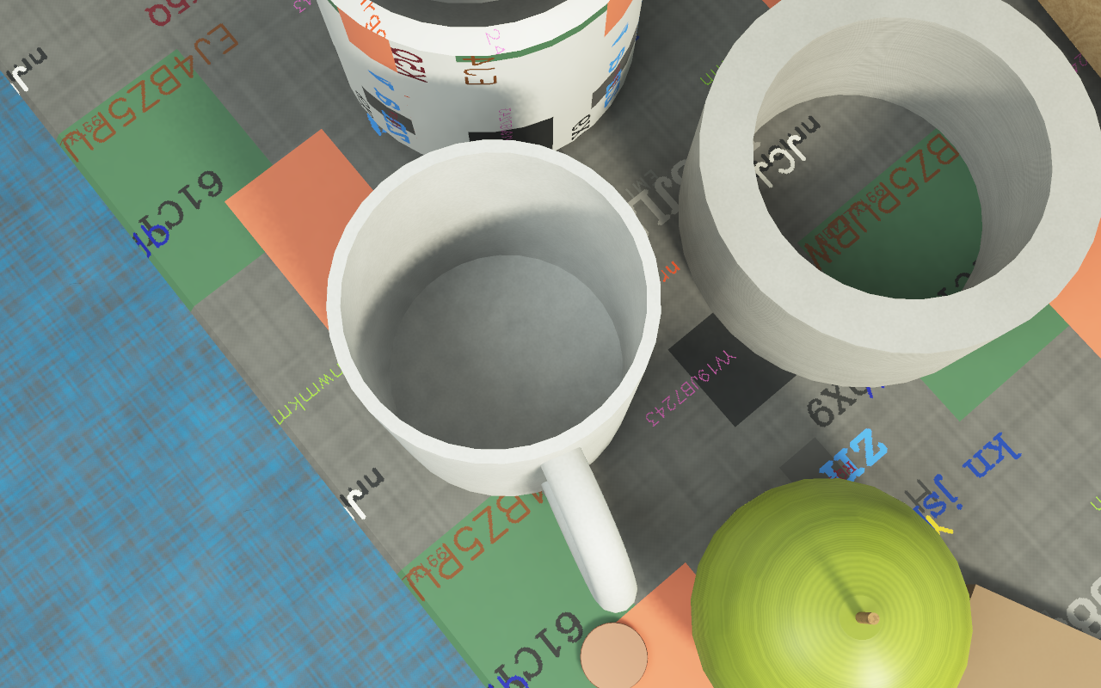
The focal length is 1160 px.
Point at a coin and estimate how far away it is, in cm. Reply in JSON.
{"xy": [613, 656], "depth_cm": 31.2}
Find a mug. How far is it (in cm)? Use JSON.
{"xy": [502, 328], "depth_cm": 32.8}
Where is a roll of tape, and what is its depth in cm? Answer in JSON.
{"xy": [965, 95], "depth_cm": 32.3}
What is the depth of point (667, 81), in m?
0.35
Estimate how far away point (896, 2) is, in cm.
30.2
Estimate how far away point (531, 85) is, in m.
0.29
